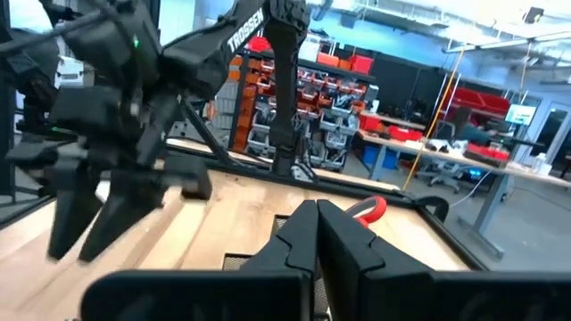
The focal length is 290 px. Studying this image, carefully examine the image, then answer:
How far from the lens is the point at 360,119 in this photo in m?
2.363

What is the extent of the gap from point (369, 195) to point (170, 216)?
479 mm

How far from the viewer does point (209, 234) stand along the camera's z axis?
17.82 inches

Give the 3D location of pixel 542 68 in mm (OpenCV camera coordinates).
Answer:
(3898, -1439, 4374)

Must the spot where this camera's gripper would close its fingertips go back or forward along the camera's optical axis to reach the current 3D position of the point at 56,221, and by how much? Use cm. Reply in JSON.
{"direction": "forward", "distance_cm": 13.0}

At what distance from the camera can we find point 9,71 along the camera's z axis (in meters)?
0.619

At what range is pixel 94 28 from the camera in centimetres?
24.5

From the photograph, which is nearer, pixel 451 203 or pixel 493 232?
pixel 493 232

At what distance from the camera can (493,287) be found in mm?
35

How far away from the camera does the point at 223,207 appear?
544 mm

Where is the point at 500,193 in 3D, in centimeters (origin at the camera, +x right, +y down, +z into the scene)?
(193.3, 27.6, 259.4)

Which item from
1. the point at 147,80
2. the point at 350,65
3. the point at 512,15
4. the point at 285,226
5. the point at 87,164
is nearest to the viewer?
the point at 285,226

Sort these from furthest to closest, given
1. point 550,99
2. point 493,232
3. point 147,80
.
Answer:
point 550,99 → point 493,232 → point 147,80

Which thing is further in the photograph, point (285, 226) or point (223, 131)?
point (223, 131)

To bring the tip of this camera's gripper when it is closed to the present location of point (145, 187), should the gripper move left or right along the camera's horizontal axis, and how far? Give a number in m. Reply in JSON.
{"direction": "left", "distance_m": 0.139}

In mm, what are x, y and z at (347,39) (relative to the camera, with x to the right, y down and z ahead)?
(952, -1938, 4549)

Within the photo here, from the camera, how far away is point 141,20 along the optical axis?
278mm

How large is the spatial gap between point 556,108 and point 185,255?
5.888 m

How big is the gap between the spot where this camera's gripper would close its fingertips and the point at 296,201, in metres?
0.538

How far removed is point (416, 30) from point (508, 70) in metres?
1.583

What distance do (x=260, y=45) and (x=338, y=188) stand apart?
1.894m

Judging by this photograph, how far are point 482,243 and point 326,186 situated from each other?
2582 mm

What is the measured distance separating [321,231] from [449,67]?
5337 millimetres

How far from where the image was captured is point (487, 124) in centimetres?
375.7

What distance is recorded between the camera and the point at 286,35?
536 mm

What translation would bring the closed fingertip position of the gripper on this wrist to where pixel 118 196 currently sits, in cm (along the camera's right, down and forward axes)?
(-15.8, 1.1, 14.2)

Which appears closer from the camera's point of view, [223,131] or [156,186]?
[156,186]
